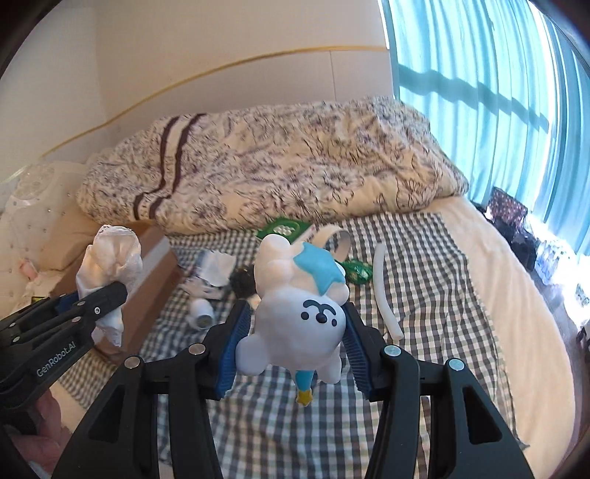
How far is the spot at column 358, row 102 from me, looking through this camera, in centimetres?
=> 67.5 cm
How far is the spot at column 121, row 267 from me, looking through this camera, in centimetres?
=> 12.8 cm
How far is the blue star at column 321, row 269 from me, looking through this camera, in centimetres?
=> 10.3 cm
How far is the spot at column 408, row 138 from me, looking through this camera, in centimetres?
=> 56.3 cm
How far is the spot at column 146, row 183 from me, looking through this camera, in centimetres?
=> 80.1 cm
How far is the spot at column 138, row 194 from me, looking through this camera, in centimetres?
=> 65.4 cm
